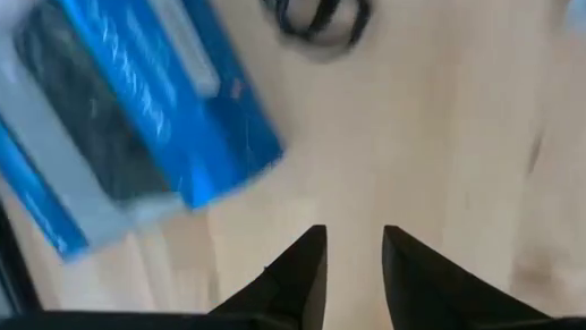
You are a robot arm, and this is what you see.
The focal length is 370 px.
camera depth of point column 125, row 295	0.368 meters
point column 358, row 41 depth estimate	0.222 meters
farther from camera (point column 483, row 159 vs point column 324, row 155)	Point column 324, row 155
point column 125, row 295 to point column 324, row 155 straight line	0.260 meters
depth diff point column 307, row 221 - point column 409, row 315	0.194 meters
camera depth of point column 119, row 293	0.371 meters
